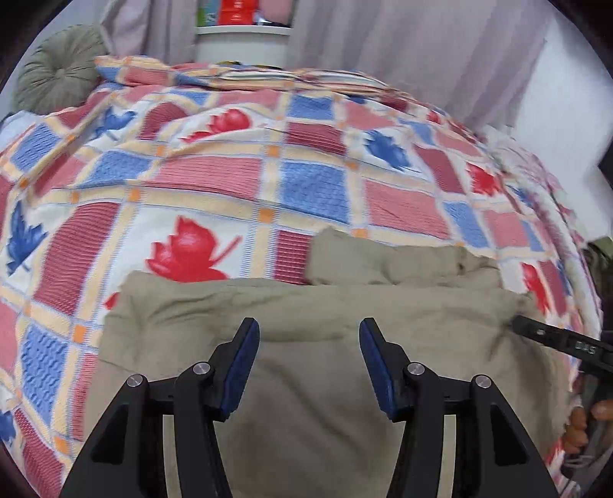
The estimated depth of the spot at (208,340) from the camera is 14.1 centimeters.
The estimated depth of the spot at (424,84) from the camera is 61.6 centimeters.
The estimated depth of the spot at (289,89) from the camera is 44.6 centimeters.
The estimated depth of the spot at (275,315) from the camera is 16.1 centimeters.
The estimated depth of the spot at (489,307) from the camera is 17.8 centimeters.
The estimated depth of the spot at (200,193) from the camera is 25.0 centimeters.
